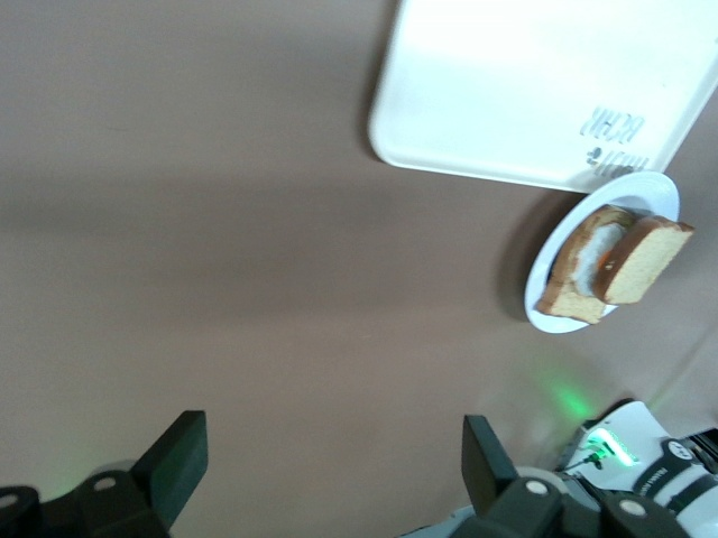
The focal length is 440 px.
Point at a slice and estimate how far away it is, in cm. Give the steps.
Position in the image: (652, 243)
Endpoints: (604, 301), (669, 221)
Apparent span = sqrt((669 - 604)^2 + (301 - 221)^2) = 103 px
Physical span: about 10.8 cm
Distance from the camera = focal length * physical span / apparent span = 440 * 10.8 / 103 = 46.1 cm
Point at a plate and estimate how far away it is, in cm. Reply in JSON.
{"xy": [644, 193], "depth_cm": 48.6}
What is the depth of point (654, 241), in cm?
46.8
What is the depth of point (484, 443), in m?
0.129
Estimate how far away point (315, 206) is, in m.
0.366
